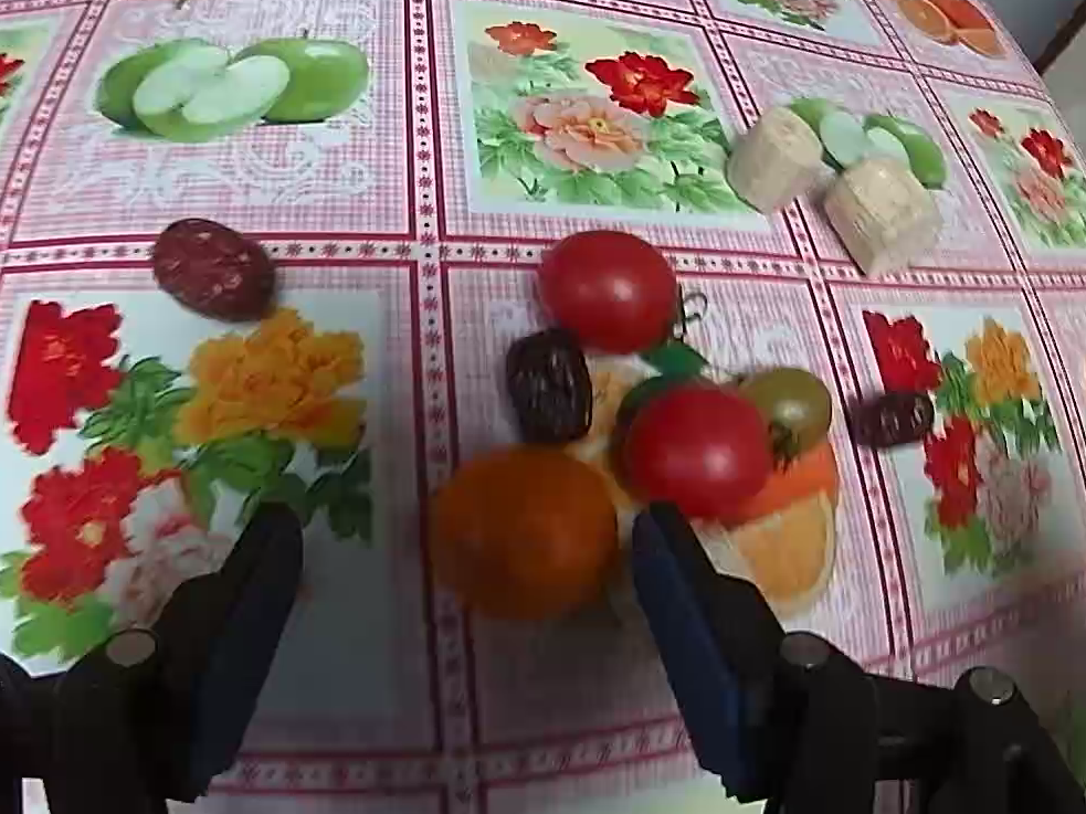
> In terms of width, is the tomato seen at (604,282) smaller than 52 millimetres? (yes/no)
Yes
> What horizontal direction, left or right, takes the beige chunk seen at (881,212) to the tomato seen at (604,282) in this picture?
Left
